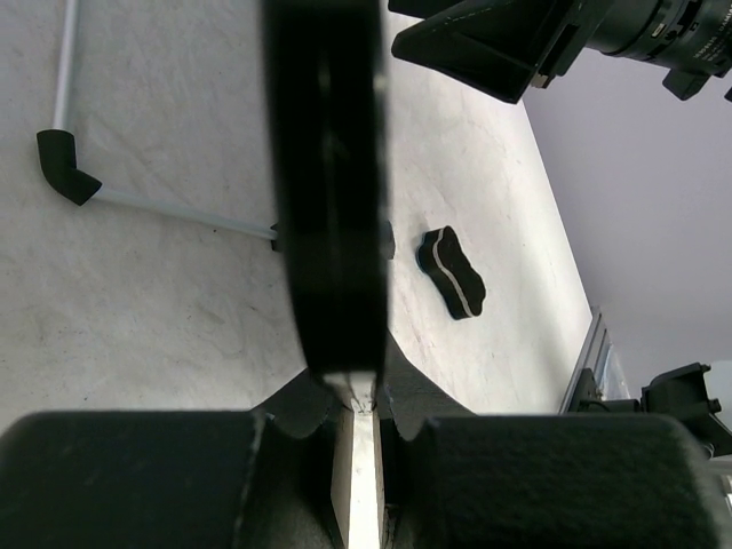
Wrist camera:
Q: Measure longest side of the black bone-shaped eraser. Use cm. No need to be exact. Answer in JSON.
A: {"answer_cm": 7}
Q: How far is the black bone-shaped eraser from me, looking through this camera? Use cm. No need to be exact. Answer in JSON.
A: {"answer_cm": 33}
